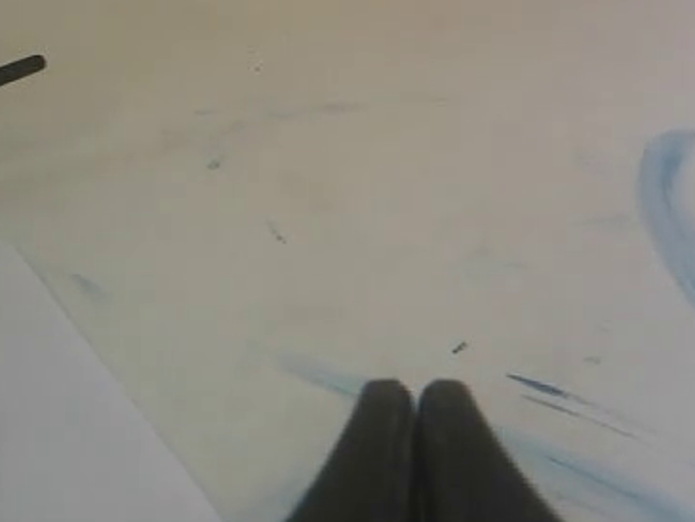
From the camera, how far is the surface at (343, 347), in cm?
35.5 centimetres

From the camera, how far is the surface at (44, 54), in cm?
56.2 centimetres

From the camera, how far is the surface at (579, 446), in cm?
31.3 centimetres

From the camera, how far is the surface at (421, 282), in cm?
38.2 centimetres

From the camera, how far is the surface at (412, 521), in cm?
10.5 centimetres

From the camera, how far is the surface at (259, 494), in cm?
30.6 centimetres

